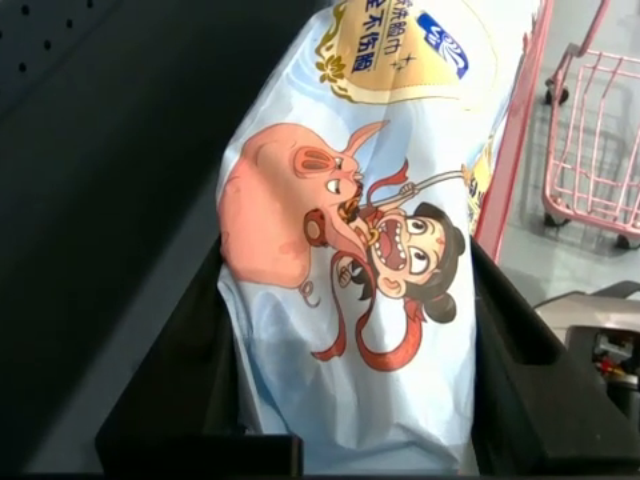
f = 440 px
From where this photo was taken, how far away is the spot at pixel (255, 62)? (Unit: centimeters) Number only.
30.9
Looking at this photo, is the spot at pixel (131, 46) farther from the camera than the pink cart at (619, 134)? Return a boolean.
False
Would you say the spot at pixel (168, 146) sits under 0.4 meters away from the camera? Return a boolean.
True
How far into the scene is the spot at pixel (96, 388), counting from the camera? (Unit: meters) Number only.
0.196
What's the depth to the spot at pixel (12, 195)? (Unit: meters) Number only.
0.252
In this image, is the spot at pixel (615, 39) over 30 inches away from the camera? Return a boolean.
True
